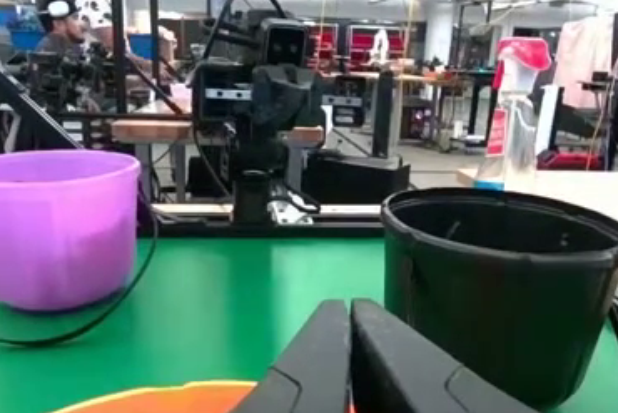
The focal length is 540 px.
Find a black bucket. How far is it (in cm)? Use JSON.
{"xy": [508, 260], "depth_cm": 32.3}
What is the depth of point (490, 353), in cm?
35.4
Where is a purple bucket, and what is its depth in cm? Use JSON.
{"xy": [47, 199], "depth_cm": 46.9}
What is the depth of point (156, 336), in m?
0.47
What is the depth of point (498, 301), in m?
0.34
